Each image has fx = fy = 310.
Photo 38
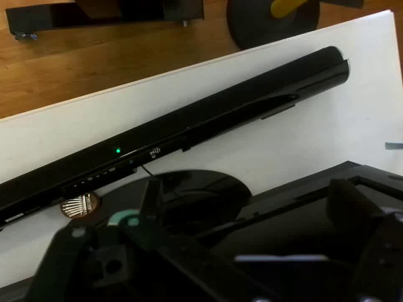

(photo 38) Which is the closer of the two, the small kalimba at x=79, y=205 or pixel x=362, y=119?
small kalimba at x=79, y=205

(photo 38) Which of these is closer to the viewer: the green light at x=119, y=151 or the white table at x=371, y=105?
green light

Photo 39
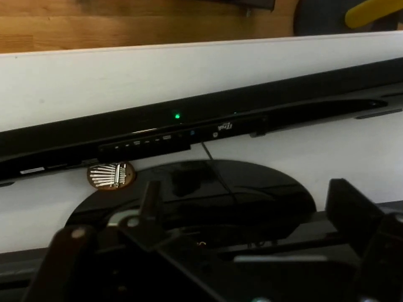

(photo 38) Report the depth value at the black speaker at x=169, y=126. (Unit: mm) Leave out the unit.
512

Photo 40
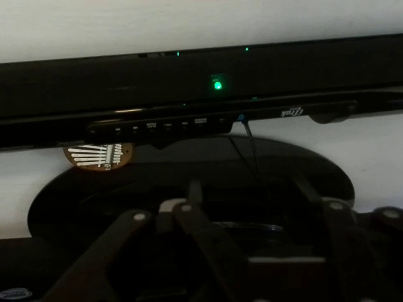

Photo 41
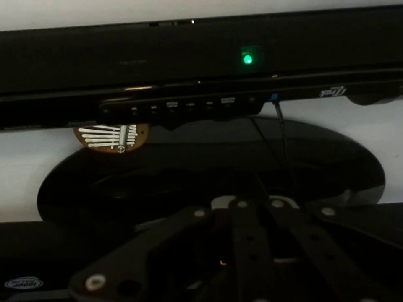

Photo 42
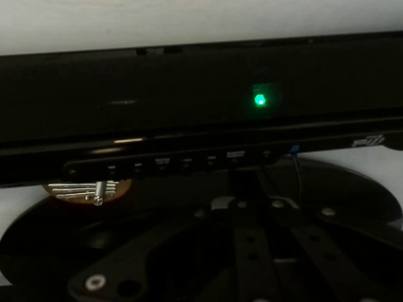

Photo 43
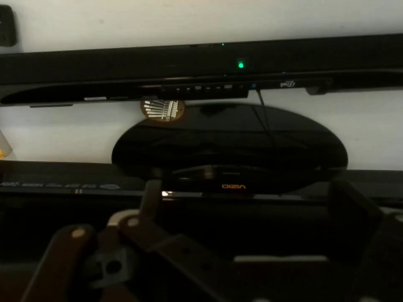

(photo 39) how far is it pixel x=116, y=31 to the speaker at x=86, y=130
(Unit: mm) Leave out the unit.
747

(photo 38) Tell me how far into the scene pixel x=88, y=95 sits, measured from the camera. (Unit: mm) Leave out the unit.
547

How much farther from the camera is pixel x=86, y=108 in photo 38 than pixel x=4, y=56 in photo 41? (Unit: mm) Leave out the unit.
337

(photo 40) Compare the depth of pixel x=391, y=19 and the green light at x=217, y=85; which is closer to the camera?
green light at x=217, y=85

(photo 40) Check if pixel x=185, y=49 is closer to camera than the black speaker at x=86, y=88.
No.

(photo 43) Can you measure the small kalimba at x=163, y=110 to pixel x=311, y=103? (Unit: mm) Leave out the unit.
232

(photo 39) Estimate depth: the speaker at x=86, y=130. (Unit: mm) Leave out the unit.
400

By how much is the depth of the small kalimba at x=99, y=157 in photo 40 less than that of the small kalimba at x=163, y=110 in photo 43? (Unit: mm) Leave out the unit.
167

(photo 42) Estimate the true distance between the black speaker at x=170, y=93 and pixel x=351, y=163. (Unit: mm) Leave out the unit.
204

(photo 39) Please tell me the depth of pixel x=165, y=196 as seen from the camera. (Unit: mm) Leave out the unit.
479

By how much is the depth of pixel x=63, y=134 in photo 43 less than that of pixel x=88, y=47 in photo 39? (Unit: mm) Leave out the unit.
508

